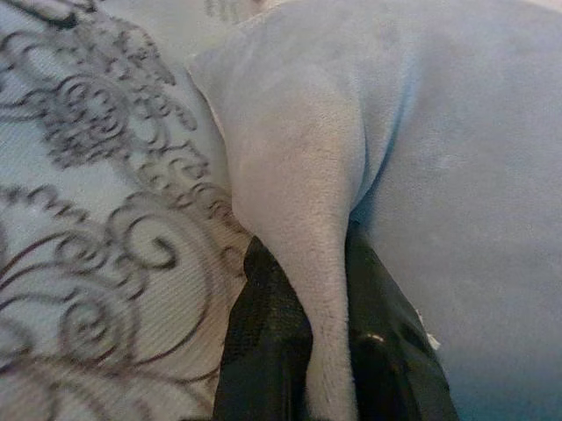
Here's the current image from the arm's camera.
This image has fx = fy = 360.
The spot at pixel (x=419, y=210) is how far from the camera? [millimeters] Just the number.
94
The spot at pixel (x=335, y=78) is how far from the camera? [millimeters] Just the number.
102
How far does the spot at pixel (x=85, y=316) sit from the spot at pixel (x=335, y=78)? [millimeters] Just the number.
89
